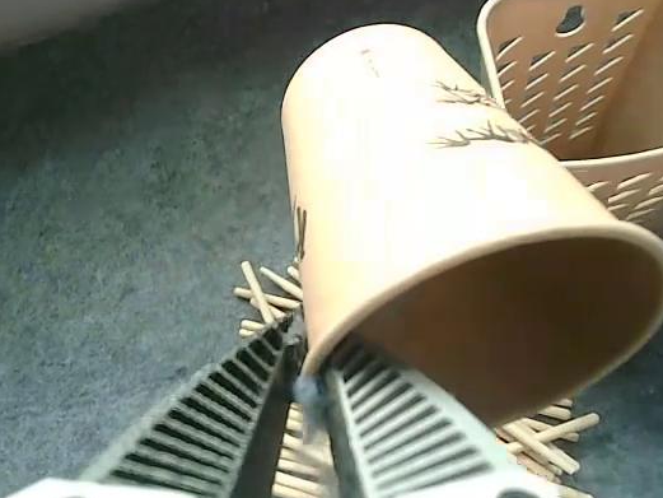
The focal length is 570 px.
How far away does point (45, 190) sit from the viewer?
42.6cm

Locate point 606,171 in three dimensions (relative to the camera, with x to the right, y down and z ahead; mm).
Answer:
(95, -27, 200)

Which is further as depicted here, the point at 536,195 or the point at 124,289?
the point at 124,289

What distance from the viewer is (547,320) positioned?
15.3cm

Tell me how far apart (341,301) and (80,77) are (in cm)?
42.3

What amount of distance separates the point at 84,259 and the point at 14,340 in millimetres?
71

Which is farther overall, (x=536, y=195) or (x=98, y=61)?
(x=98, y=61)

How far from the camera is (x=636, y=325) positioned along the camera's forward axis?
0.13m

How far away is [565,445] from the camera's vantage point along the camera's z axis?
308mm

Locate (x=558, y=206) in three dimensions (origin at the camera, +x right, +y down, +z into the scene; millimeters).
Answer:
(40, -7, 102)

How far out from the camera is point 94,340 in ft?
1.25

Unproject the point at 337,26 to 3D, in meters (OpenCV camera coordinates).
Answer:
(0.005, -0.162, 0.417)

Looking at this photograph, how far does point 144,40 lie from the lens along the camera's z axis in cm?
44.9

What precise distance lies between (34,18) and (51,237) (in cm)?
19.3

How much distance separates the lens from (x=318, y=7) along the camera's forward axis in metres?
0.42

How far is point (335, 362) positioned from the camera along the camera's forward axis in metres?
0.11

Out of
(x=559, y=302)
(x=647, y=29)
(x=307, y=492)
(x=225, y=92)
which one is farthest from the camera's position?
(x=225, y=92)

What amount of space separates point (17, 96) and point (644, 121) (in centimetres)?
44.6

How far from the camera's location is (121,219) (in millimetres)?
405

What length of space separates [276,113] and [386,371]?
12.87 inches

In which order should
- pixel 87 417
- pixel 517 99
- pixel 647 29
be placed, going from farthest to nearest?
pixel 87 417 > pixel 517 99 > pixel 647 29

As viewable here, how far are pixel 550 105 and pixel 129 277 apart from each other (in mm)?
283

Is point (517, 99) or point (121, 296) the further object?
point (121, 296)
